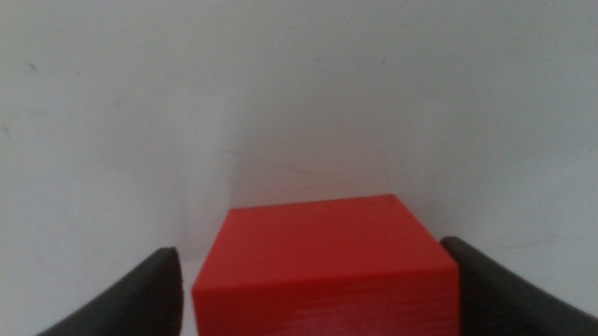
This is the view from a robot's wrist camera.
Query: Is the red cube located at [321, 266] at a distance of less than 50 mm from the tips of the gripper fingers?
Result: yep
